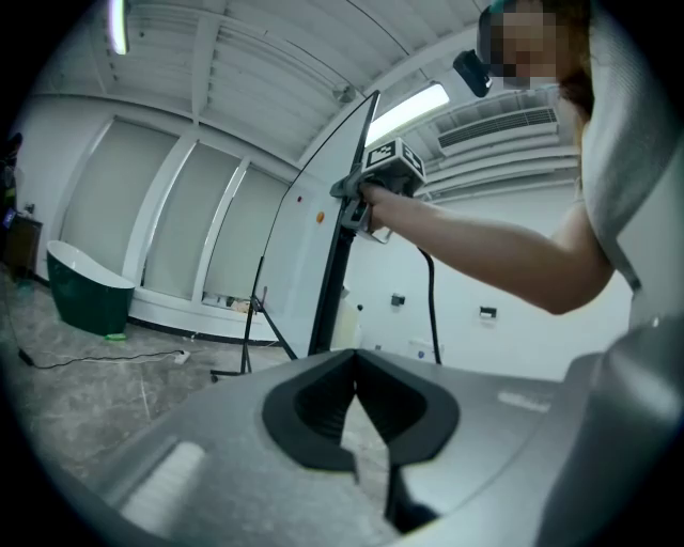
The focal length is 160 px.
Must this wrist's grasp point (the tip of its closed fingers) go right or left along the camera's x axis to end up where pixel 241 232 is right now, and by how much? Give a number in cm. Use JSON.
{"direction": "left", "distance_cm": 131.9}

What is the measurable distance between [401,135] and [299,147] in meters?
1.309

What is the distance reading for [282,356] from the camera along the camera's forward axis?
5.800ft

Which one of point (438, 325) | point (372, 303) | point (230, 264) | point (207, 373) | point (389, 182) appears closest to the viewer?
point (389, 182)

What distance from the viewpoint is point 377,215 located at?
0.226 meters

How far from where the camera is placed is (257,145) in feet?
5.232

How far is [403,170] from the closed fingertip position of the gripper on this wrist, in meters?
0.225

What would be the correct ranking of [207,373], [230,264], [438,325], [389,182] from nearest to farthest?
[389,182], [207,373], [438,325], [230,264]

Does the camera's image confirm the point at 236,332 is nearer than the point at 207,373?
No

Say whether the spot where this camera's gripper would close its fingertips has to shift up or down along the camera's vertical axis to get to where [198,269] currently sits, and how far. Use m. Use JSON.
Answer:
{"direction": "up", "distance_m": 0.077}

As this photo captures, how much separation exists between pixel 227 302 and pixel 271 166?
1935mm

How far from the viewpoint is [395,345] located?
1805 mm

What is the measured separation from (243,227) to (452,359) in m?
2.808

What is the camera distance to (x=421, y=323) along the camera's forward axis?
5.451ft

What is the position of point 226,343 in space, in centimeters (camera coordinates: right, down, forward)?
(-140.6, 84.9, 156.2)

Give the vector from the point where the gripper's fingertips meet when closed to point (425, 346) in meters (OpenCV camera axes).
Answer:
(0.683, 0.588, 1.113)

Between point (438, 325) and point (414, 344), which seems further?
point (438, 325)

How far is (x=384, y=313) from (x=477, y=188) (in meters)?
1.947

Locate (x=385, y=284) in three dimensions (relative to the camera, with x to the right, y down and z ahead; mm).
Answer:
(555, 177, 2180)

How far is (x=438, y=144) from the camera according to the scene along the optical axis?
1169 mm

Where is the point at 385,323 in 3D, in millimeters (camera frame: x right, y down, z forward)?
(522, 668, 2006)

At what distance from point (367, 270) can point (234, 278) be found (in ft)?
6.100

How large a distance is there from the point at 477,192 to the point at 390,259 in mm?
1383

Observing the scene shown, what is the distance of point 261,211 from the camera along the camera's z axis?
6.408ft

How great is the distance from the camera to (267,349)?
1811mm

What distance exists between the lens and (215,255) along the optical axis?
1.616 meters

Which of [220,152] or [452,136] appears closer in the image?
[452,136]
